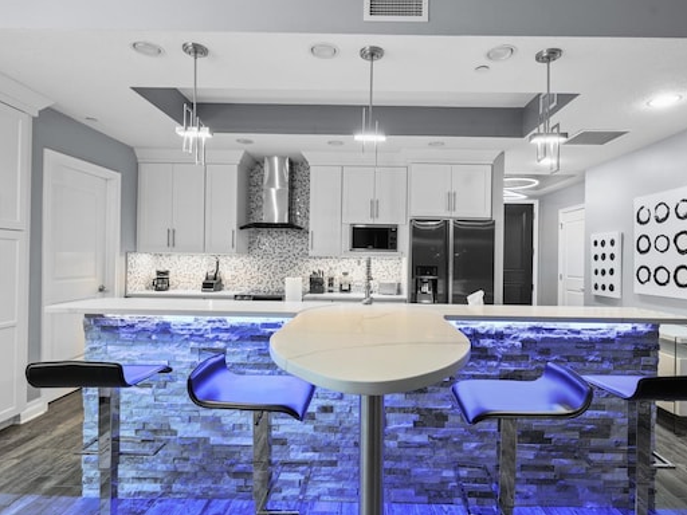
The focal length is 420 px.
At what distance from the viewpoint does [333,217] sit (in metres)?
4.75

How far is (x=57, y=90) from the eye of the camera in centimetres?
313

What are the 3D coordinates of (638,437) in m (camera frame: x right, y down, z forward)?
(1.17, 0.72, 1.59)

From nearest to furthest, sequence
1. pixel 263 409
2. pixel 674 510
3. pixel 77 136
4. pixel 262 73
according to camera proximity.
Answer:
pixel 263 409
pixel 674 510
pixel 262 73
pixel 77 136

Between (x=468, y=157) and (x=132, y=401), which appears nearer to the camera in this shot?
(x=132, y=401)

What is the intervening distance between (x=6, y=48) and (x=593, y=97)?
379 cm

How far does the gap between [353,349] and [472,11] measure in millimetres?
2025

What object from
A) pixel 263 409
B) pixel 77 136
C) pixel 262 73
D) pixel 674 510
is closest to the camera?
pixel 263 409

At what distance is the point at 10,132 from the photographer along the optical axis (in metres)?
3.08

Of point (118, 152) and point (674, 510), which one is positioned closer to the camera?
point (674, 510)

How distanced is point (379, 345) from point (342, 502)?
1442mm

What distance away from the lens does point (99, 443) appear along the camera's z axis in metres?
1.72

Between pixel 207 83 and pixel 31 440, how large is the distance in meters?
2.74

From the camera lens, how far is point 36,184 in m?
3.45

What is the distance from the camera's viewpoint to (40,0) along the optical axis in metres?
2.31

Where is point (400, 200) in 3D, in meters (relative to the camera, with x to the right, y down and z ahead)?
(0.65, -0.64, 4.65)

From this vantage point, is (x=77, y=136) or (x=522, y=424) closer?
(x=522, y=424)

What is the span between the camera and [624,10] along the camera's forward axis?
7.02 ft

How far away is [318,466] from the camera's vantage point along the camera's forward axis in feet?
7.19

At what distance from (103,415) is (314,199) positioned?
335cm

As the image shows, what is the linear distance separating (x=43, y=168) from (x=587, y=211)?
227 inches

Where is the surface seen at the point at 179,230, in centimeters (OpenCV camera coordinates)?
(-185, -31, 482)

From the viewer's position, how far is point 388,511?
2108 millimetres
